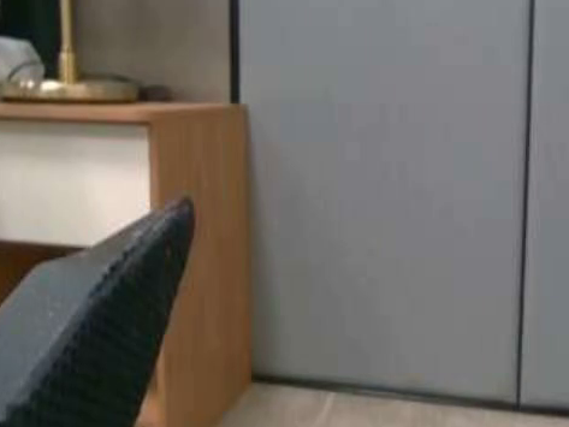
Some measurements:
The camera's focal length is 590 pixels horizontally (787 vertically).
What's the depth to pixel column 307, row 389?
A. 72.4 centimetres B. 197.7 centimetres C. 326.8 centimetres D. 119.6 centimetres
D.
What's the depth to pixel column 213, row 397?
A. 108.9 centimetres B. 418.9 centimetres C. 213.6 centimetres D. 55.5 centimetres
A.
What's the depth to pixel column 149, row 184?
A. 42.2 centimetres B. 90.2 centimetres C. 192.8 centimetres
B.
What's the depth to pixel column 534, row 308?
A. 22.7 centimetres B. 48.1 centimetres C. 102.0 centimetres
C.
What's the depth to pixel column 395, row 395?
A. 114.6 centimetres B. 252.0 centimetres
A.
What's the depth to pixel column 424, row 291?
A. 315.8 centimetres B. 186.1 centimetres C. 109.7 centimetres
C.
